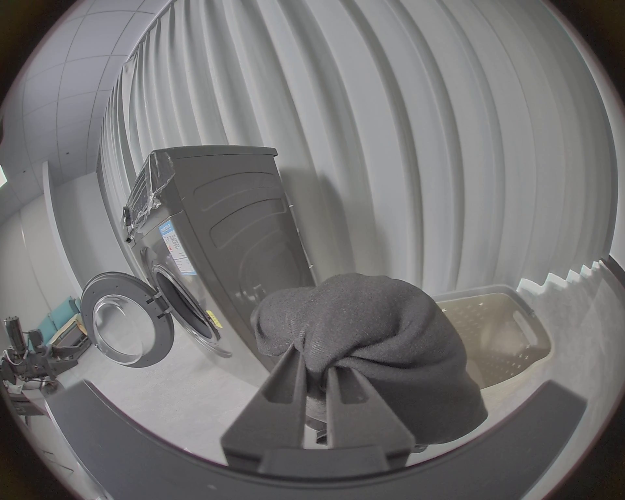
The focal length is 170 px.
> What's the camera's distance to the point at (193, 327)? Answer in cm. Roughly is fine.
The camera is 55 centimeters from the point at (193, 327).
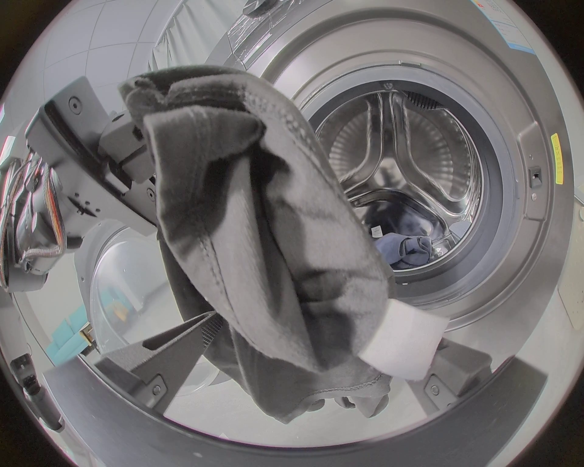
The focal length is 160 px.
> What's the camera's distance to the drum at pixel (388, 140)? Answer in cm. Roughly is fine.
The camera is 33 centimeters from the drum at pixel (388, 140).
